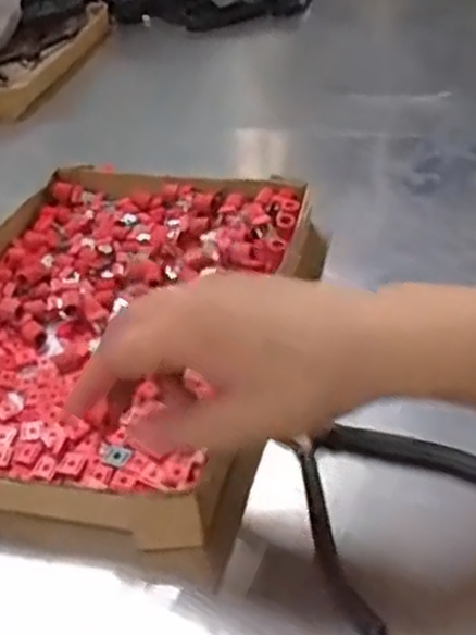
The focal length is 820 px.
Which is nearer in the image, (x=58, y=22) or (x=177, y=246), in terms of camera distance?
(x=177, y=246)

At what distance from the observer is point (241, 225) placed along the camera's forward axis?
60.3 centimetres

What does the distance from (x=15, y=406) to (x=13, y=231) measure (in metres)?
0.178

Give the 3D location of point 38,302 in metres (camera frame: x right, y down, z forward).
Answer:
(-0.140, -0.010, 0.571)

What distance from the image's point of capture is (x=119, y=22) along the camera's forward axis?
3.585 feet

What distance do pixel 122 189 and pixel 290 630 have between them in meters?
0.399

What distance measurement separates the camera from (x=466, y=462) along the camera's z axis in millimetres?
438

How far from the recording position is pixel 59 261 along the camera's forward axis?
0.608 meters

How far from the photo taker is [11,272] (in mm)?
586

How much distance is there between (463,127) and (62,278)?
0.394m

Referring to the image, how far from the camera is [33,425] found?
488mm

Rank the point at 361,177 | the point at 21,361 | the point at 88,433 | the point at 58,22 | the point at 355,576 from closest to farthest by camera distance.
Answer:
the point at 355,576
the point at 88,433
the point at 21,361
the point at 361,177
the point at 58,22

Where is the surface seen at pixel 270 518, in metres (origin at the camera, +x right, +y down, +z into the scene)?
(0.017, 0.111, 0.474)

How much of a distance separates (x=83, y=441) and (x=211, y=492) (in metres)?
0.114

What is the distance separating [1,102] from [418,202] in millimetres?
512

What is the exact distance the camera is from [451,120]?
762mm

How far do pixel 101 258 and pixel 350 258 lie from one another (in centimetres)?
18.4

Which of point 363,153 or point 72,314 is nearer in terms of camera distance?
point 72,314

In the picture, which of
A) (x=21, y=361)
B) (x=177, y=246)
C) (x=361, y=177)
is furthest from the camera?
(x=361, y=177)

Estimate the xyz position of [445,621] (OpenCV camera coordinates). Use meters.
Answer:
(0.093, 0.136, 0.395)

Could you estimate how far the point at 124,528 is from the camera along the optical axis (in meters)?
0.431

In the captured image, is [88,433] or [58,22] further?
[58,22]

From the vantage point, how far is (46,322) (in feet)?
1.869
